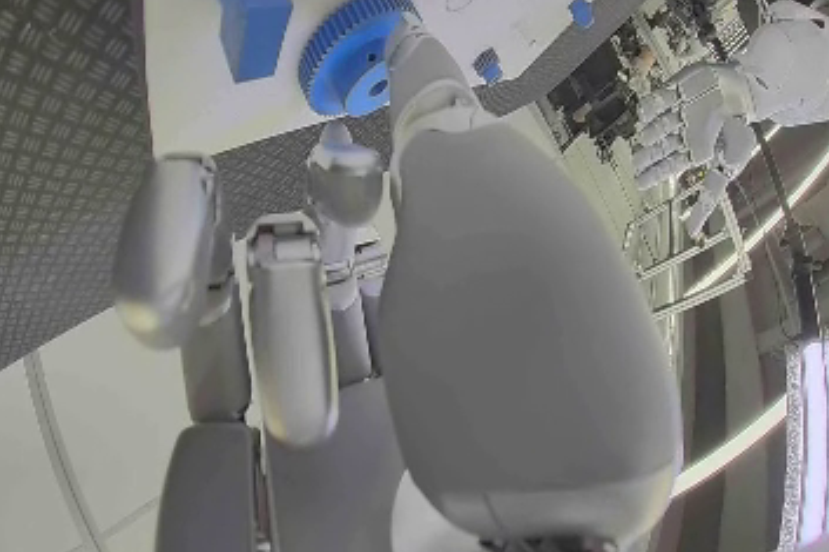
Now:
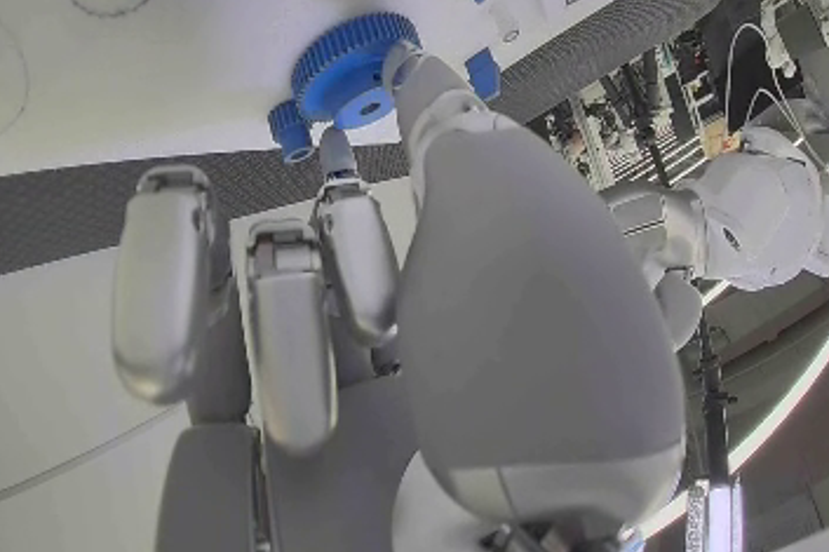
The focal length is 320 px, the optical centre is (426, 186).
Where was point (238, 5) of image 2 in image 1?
[489, 3]
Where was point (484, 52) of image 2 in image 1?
out of view
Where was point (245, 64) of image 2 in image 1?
[477, 33]
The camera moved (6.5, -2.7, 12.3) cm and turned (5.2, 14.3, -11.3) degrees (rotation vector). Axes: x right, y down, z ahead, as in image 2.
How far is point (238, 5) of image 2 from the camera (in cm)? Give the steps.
Same point in image 1: (489, 3)
Lens distortion: too large to triangulate
Depth by eye ≈ 8.2 cm
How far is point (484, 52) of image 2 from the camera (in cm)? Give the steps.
Same point in image 1: out of view, so can't triangulate
Depth by eye ≈ 20.1 cm
